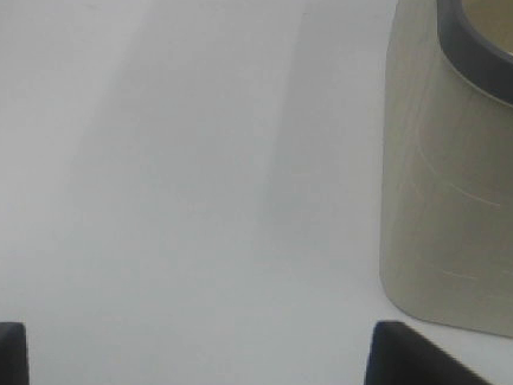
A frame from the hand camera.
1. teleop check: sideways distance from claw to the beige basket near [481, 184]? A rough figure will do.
Looks like 0.14 m right.
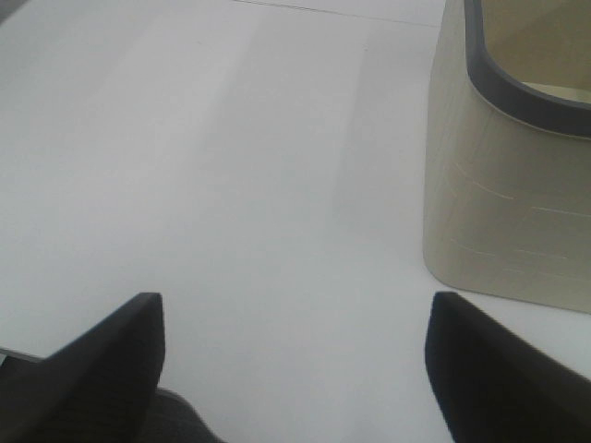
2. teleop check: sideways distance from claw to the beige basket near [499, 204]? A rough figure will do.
Looks like 0.13 m right.
